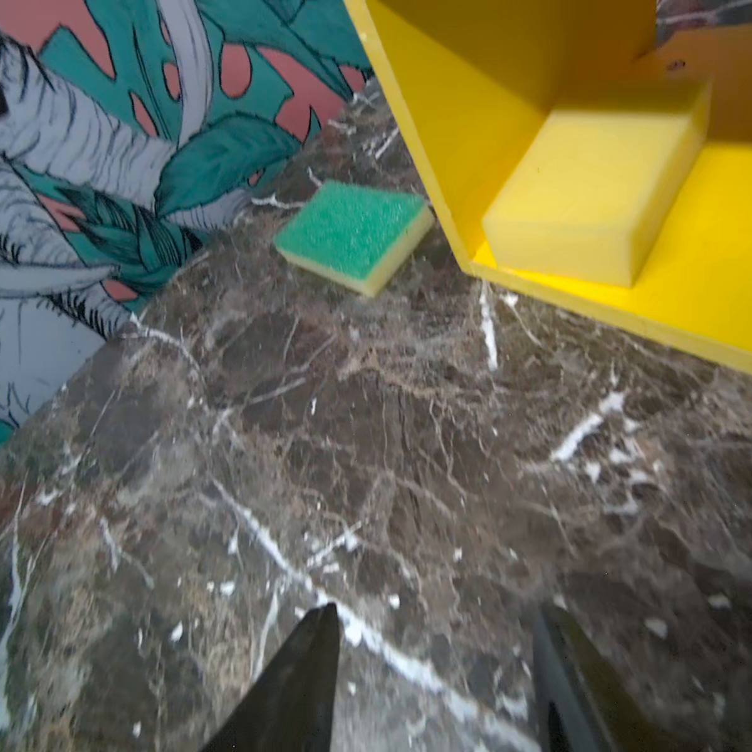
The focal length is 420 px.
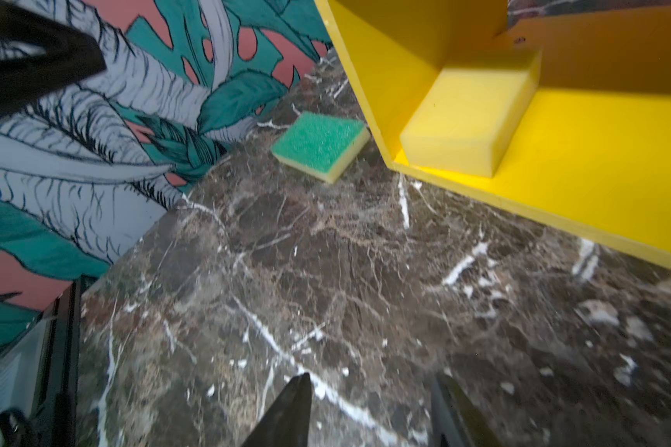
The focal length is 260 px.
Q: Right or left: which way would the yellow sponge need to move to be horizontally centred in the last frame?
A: left
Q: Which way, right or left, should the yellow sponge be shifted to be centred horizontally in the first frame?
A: left
